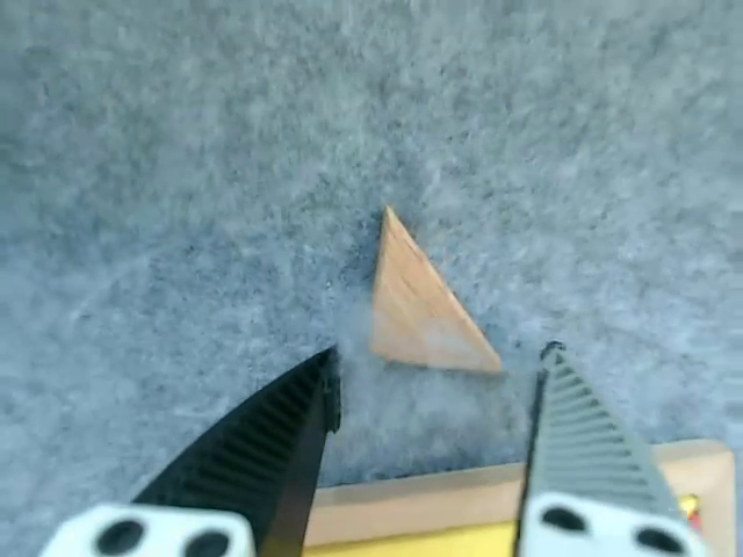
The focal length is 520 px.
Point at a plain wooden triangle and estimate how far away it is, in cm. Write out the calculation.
Pixel: (422, 325)
Opposite edges: (370, 341), (446, 286)
Span in the image = sqrt((446 - 370)^2 + (341 - 286)^2) = 94 px
Real span: about 2.1 cm
Depth = focal length * real span / span in the image = 520 * 2.1 / 94 = 11.6 cm
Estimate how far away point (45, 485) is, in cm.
12.7
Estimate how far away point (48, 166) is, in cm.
11.5
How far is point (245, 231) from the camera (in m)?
0.12
